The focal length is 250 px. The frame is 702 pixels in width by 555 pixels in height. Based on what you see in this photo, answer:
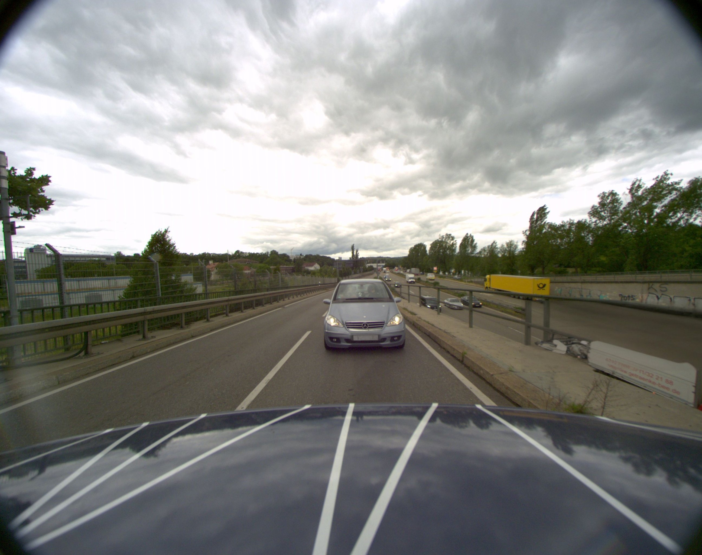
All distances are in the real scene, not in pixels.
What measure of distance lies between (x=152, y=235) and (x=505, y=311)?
36.3 metres

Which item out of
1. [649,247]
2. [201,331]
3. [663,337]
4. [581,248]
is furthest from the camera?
[581,248]

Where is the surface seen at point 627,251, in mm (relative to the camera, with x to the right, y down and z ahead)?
(52591, -5382, 47066)

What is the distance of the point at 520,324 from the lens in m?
25.8

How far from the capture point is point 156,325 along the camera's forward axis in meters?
7.50

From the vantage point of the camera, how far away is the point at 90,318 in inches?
220

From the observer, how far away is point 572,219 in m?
49.9

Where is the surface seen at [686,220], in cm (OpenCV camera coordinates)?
(5321, -951, 3923)

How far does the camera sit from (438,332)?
21.9 ft

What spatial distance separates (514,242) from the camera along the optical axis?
78591 mm

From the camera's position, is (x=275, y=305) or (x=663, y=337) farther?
(x=275, y=305)

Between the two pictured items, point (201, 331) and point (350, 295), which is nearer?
point (350, 295)

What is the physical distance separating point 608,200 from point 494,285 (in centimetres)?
2396

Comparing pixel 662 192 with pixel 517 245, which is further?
pixel 517 245

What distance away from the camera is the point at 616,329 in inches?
452

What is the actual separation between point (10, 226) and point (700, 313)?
45416mm

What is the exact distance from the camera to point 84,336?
473 centimetres

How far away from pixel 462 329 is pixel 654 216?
5591cm

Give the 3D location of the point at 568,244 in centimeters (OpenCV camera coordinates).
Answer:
(4087, -684, 4670)

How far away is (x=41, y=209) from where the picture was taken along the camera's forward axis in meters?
6.04

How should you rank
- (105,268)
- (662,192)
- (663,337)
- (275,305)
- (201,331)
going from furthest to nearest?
(662,192) → (275,305) → (663,337) → (201,331) → (105,268)

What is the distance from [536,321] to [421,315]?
40.0 feet

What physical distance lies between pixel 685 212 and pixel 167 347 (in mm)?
67911
